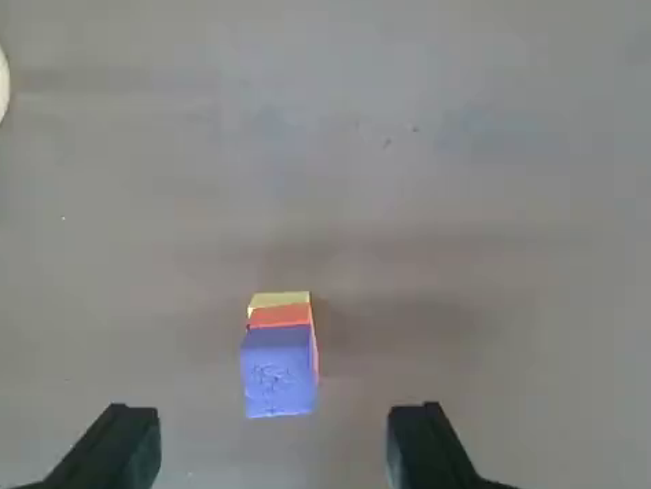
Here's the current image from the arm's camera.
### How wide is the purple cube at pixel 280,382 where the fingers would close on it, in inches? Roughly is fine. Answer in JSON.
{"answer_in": 2}

